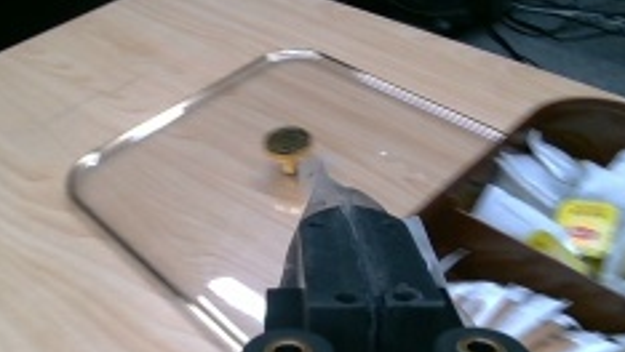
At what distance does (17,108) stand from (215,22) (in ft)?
0.676

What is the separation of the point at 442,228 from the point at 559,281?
0.061 meters

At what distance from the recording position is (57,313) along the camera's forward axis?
328 mm

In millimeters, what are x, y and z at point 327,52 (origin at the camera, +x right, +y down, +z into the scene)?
(13, -112, 535)

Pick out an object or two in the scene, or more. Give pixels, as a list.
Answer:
- thin sachet (327,182)

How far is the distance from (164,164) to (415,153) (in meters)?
0.182

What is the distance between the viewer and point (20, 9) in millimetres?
1159

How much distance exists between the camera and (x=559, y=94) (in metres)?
0.460

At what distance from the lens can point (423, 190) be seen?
387mm

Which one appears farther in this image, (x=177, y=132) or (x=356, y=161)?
(x=177, y=132)

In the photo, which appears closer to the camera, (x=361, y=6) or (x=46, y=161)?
(x=46, y=161)

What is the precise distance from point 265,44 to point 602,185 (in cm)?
33.6

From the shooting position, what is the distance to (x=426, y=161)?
16.15 inches

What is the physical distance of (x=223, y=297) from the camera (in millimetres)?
330

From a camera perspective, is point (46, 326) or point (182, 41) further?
point (182, 41)

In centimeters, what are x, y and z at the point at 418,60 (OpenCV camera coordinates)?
(9.1, -10.0, 51.5)

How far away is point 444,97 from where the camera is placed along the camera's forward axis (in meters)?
0.467

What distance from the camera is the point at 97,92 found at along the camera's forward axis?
50.7 cm
